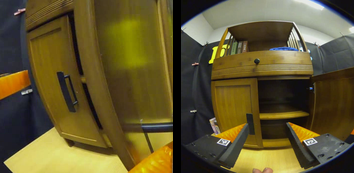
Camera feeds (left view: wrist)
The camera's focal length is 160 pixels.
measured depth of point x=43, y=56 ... 58.7 cm
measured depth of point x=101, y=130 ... 56.5 cm
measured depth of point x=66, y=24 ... 46.3 cm
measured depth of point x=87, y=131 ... 60.5 cm
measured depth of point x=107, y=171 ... 56.4 cm
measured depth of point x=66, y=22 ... 46.1 cm
